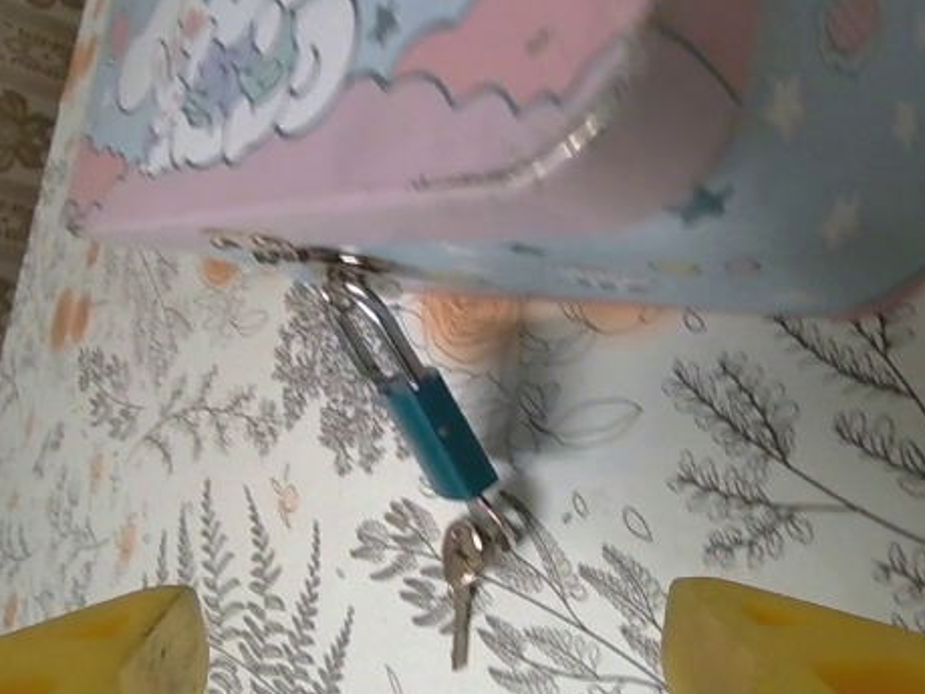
With respect to the gripper, is the pale blue cartoon box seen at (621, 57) located on the left or on the right?
It's right for the pale blue cartoon box.
What is the depth gap between the gripper fingertips and the small silver key, along the approach direction only in centimetres? Round it.
Estimated 6 centimetres.
Say how far the tool tip is from the tiny teal-black padlock. Report lengths in centimetres. Round it.
5 centimetres.
